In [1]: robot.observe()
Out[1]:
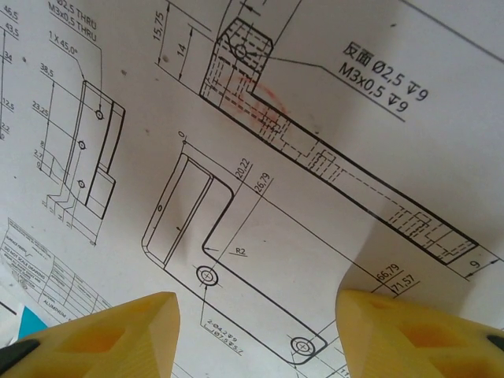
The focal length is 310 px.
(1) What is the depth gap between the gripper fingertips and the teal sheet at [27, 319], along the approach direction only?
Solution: 7.0 cm forward.
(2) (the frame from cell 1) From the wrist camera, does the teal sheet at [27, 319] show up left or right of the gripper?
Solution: Left, I think.
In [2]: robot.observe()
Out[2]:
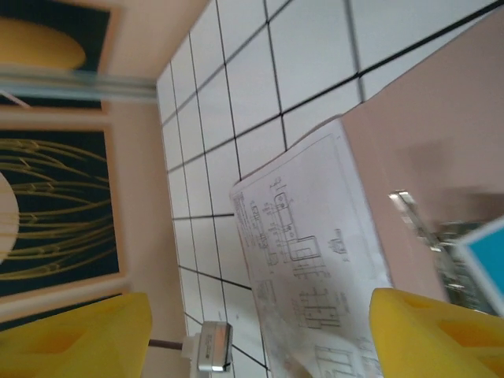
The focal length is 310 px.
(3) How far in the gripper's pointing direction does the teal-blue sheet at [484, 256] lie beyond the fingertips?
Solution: Roughly 6.6 cm ahead of the tips.
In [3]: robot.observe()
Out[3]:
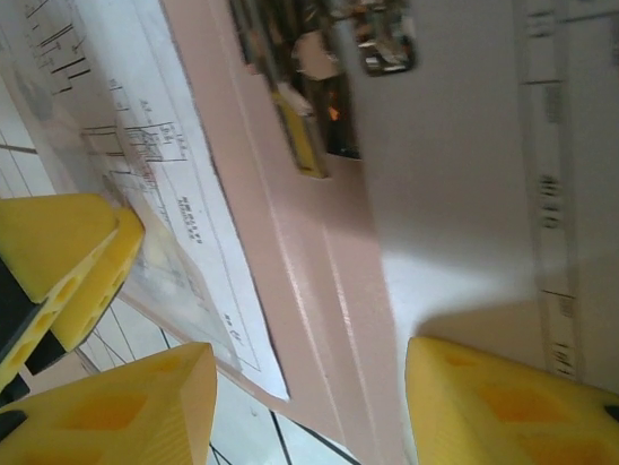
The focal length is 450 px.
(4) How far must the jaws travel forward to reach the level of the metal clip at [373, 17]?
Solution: 0.8 cm in the pointing direction.
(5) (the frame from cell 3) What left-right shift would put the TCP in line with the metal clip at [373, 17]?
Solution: Probably 1.0 cm to the right.
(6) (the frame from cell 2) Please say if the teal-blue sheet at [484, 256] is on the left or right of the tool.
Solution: Going by the photo, right.
